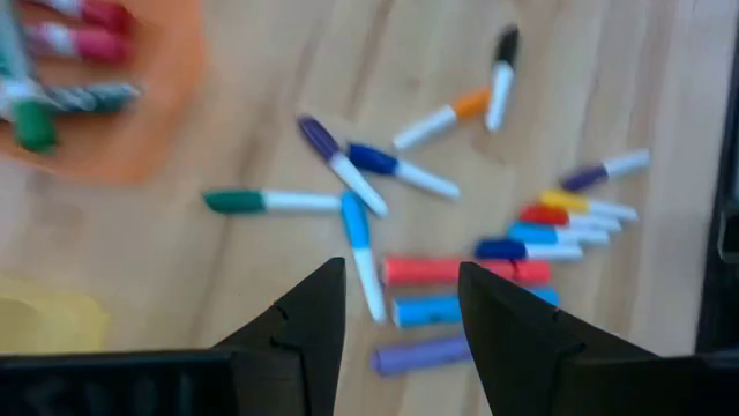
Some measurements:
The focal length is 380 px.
To move the white-capped orange marker at (468, 108) onto the spot where the orange bin at (113, 146) is, which way and how far in camera left/right, up/down and forward/back?
1) 0.24 metres to the left / 0.04 metres up / 0.04 metres back 2) 0.24 metres to the right / 0.04 metres up / 0.04 metres back 3) 0.24 metres to the right / 0.04 metres down / 0.04 metres back 4) 0.24 metres to the left / 0.04 metres down / 0.04 metres back

4)

The white-capped orange marker at (468, 108) is the target. Which way does the red marker at (94, 45) have to move in the image to reach it, right or left?
1) left 2) right

2)

To get to the orange bin at (113, 146), what vertical direction in the photo does the red marker at (94, 45) need to move in?
1) up 2) down

2)

Quick one: the red marker at (94, 45) wider than 0.03 metres?
1) Yes 2) No

2)

